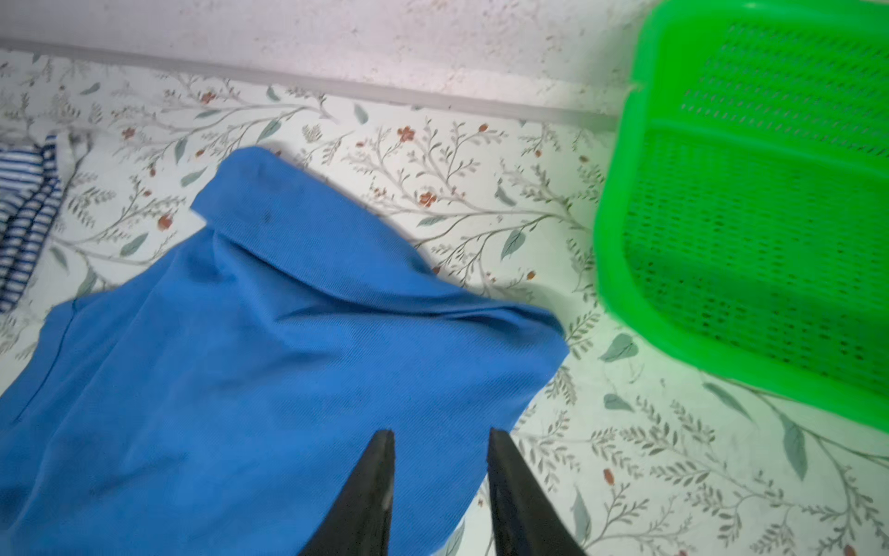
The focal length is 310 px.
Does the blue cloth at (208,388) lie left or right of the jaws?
Left
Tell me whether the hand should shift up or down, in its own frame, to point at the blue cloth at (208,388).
Down
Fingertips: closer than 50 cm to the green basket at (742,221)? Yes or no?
Yes
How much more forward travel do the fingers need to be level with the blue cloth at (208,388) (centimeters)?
12.8 cm
